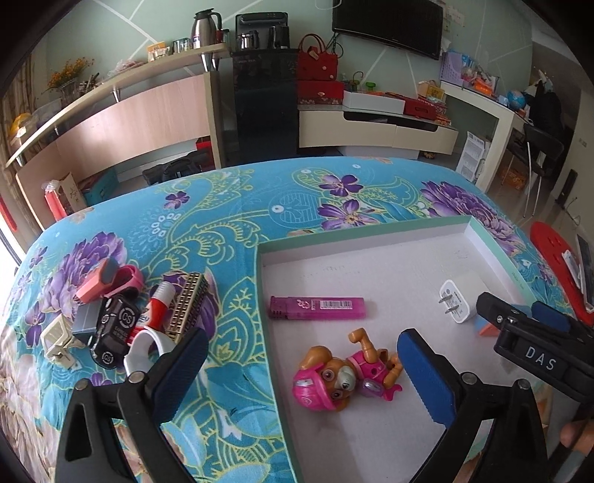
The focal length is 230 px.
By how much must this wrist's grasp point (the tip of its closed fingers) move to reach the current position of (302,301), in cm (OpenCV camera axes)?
(0.1, -0.2, 5.5)

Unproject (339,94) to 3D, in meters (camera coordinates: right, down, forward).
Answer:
(0.238, -1.044, 1.132)

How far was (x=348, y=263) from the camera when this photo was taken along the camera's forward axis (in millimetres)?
228

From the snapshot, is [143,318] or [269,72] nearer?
[143,318]

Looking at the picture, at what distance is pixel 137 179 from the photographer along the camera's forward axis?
4.025 feet

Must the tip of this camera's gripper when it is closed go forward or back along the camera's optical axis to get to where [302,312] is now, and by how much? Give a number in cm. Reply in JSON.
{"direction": "forward", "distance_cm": 5.0}

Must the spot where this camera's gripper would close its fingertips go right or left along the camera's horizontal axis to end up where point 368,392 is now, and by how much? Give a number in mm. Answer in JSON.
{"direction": "right", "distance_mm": 43}

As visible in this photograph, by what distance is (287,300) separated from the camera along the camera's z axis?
0.187 meters

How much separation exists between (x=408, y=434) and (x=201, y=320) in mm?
199

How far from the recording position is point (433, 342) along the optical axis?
168 millimetres

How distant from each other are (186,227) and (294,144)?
108.5 cm

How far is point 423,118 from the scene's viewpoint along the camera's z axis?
4.044 feet

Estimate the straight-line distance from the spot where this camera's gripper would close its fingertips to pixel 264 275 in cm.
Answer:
9.5

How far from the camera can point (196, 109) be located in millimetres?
975

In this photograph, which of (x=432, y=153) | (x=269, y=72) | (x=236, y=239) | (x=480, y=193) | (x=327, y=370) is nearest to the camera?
(x=327, y=370)

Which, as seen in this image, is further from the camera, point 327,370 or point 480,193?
point 480,193

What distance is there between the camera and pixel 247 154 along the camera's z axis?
44.31 inches

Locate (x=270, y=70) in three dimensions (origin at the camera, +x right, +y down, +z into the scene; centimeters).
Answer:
(-14.6, -91.5, 79.4)

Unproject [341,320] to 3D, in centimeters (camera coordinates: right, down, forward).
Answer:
(3.4, 4.9, 18.7)

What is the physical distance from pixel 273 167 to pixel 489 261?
35.8 centimetres

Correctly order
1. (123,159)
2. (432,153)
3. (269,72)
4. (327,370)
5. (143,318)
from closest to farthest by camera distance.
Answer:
(327,370)
(143,318)
(269,72)
(123,159)
(432,153)

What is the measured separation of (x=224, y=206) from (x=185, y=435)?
0.263 meters

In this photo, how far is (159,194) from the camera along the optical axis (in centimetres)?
30.6

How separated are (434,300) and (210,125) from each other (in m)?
0.928

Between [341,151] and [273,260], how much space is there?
1.419 metres

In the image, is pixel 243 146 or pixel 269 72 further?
pixel 243 146

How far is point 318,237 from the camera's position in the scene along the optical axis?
0.714 ft
